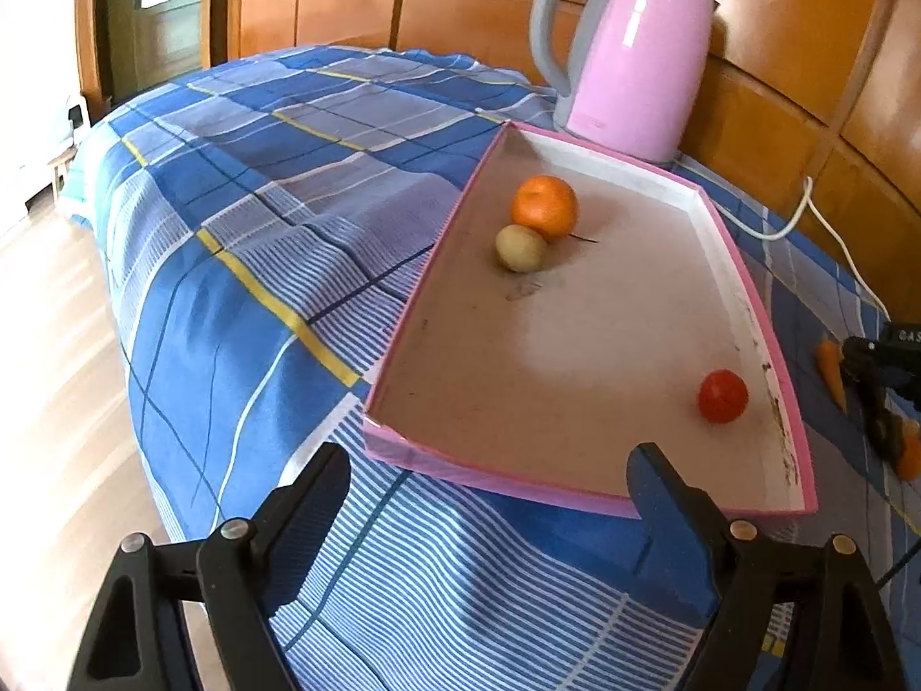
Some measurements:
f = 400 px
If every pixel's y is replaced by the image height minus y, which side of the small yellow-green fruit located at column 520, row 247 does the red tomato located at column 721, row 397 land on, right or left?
Right

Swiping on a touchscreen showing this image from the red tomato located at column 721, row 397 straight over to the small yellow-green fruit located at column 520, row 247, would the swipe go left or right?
Left

